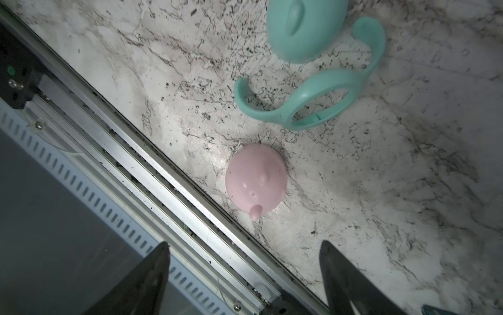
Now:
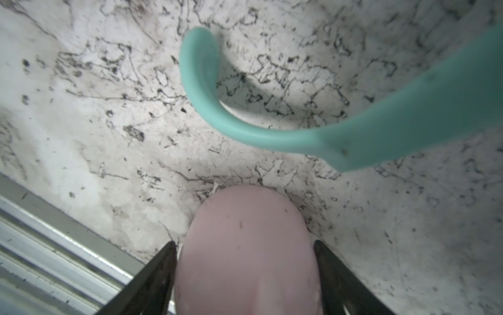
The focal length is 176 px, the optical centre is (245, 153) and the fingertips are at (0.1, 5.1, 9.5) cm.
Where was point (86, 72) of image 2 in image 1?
[191, 89]
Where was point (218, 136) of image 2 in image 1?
[243, 119]
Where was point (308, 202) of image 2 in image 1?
[282, 154]
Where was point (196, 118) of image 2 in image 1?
[234, 111]
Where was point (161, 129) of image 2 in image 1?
[218, 115]
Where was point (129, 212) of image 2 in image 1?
[196, 154]
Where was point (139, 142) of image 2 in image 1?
[207, 120]
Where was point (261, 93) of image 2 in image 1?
[262, 102]
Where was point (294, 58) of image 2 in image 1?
[276, 89]
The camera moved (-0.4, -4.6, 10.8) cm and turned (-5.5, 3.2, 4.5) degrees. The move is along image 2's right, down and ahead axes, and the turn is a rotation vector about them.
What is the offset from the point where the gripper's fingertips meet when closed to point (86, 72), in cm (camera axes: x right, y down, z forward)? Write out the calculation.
Match in image 1: (191, 89)
Lens distortion: small
Corrected for the turn = (191, 89) rotated by (5.5, -3.2, -4.5) degrees = (172, 73)
Disparity in x = 172 − 86 = 86 px
Pixels from centre = 172 − 245 = -73 px
Depth = (focal length × move right − pixels from centre × move ahead) ÷ disparity = (176 × (-0.4) − (-73) × 10.8) ÷ 86 = (-70.4 − (-788.4)) ÷ 86 = 718 ÷ 86 = 8.3 cm
Right of the camera ≈ -7.5 cm
Down from the camera ≈ -3.5 cm
Offset = (right, down, depth) − fingertips = (-7.5, -3.5, 8.3) − (0.1, 5.1, 9.5) = (-7.6, -8.6, -1.2) cm
Between the fingers? no
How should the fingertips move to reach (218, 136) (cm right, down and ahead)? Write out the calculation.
Match in image 1: (243, 119)
Lens distortion: small, but non-square pixels can throw off triangulation
Estimated depth ≈ 8.7 cm
Right of the camera = (x − centre x) × depth ÷ focal length = (218 − 245) × 8.7 ÷ 176 = -1.3 cm
Down from the camera = (y − centre y) × depth ÷ focal length = (136 − 153) × 8.7 ÷ 176 = -0.8 cm
Offset = (right, down, depth) − fingertips = (-1.3, -0.8, 8.7) − (0.1, 5.1, 9.5) = (-1.4, -5.9, -0.8) cm
Between the fingers? no
